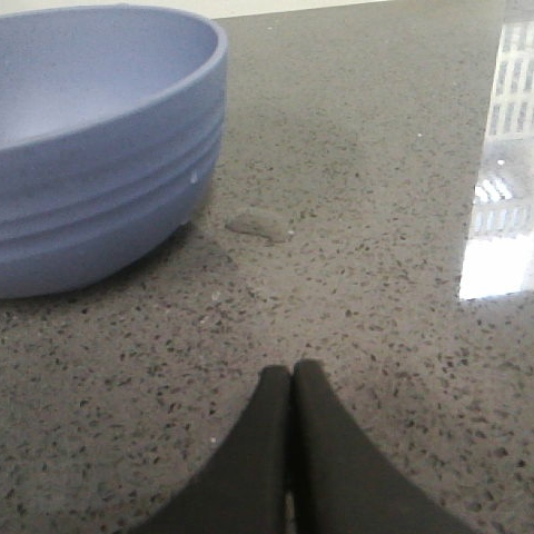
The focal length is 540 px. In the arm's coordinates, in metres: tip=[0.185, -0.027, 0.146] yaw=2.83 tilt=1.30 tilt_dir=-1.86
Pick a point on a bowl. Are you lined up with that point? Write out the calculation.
Bowl: at (69, 145)
Spot straight below the gripper: (311, 486)
Error right in the image ≈ -0.051 m
Error up in the image ≈ 0.052 m
Image right, in the arm's axes = (cos(yaw), sin(yaw)) = (cos(2.83), sin(2.83)) = (-0.952, 0.307)
Image up, in the arm's axes = (-sin(yaw), cos(yaw)) = (-0.307, -0.952)
Move = error right × image right + error up × image up = -0.051 × (-0.952, 0.307) + 0.052 × (-0.307, -0.952) = (0.033, -0.065) m
Goal = tip + move = (0.185, -0.027) + (0.033, -0.065) = (0.218, -0.092) m
Distance to move = √(0.033² + (-0.065)²) = 0.073 m
Lined up (within 0.02 m)? 0.073 ≥ 0.02, so no
